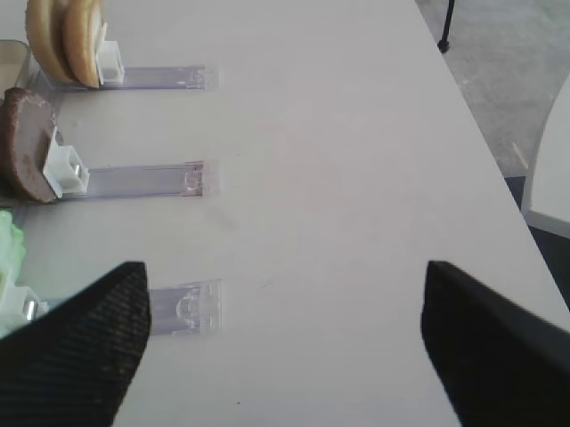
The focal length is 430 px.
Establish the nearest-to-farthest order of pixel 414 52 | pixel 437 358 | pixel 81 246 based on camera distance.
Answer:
pixel 437 358, pixel 81 246, pixel 414 52

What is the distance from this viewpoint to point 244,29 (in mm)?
555

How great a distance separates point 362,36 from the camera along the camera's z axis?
22.08 inches

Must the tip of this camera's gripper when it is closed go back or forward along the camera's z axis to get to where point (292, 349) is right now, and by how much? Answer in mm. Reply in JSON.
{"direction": "forward", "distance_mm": 195}

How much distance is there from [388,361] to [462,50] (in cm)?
194.7

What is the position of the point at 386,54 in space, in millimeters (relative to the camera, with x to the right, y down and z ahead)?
(123, -179, 539)

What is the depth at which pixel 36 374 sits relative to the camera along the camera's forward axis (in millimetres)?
69

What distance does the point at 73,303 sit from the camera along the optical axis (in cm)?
9.3

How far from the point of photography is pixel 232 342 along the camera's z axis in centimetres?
31.8

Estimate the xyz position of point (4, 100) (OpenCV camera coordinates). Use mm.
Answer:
(-206, -73, 319)

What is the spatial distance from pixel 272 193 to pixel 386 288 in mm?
131

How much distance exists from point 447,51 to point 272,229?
184.7cm

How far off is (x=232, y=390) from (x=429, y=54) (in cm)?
45.0

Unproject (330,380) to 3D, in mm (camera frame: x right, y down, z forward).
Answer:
(30, 126, 306)

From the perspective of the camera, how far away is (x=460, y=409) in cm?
10.1

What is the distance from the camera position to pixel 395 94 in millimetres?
494

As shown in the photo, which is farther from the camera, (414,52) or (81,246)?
(414,52)

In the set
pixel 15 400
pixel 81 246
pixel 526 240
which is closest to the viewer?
pixel 15 400

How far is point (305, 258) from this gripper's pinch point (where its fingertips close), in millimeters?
241

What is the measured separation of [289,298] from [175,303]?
8.7 cm

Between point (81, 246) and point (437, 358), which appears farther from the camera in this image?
point (81, 246)

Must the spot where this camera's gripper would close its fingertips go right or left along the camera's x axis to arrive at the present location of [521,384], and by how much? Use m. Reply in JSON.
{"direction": "right", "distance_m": 0.041}

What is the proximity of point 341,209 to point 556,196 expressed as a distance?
273 mm

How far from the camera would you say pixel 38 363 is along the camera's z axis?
0.232 ft

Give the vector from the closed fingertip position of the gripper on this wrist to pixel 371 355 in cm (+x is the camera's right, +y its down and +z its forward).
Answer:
(6.2, 8.8, 19.5)

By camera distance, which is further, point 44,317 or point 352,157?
point 352,157

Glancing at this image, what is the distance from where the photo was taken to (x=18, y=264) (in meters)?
0.31
